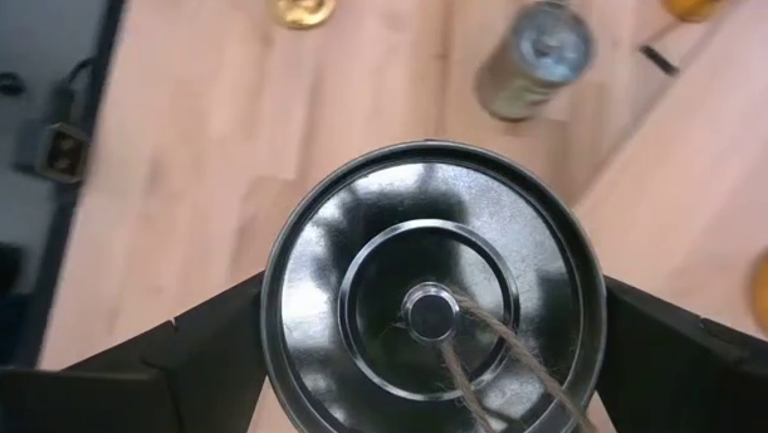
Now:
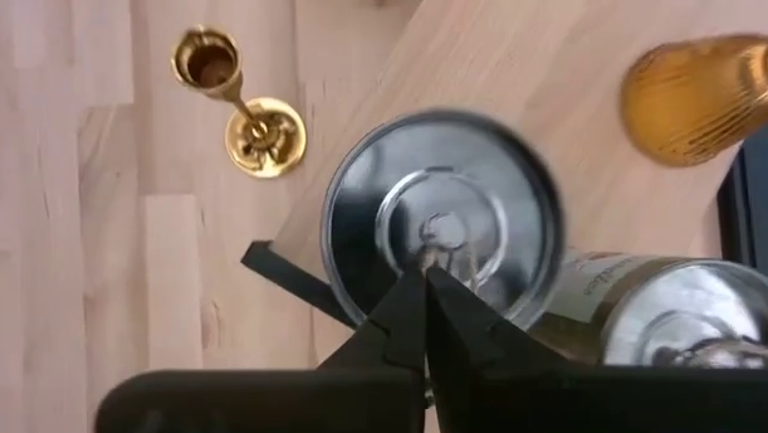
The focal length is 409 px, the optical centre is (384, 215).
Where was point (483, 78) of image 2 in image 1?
[638, 247]
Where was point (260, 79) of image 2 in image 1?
hidden
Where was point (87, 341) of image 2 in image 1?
hidden
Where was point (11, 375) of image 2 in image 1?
hidden
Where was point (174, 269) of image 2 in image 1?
hidden
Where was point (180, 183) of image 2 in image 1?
hidden
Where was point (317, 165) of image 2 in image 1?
hidden
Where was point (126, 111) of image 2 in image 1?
[287, 186]
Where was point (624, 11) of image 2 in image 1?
[757, 210]
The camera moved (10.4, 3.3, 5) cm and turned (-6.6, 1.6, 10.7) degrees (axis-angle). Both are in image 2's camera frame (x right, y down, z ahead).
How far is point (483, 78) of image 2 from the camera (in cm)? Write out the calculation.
In image 1: (638, 247)
Lens distortion: small
Without the rotation = (638, 247) rotated by (6.6, -1.6, -10.7) degrees = (621, 154)
Disparity in x = 621 - 483 = 138 px
Pixels from centre = 621 - 384 = 237 px
Depth = (focal length * move right - pixels from centre * move ahead) / disparity = (409 * 10.4 - 237 * 5) / 138 = (4253.6 - 1185) / 138 = 3068.6 / 138 = 22.2 cm
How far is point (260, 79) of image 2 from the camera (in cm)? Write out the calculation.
In image 1: hidden, so can't triangulate
Depth by eye ≈ 35.1 cm
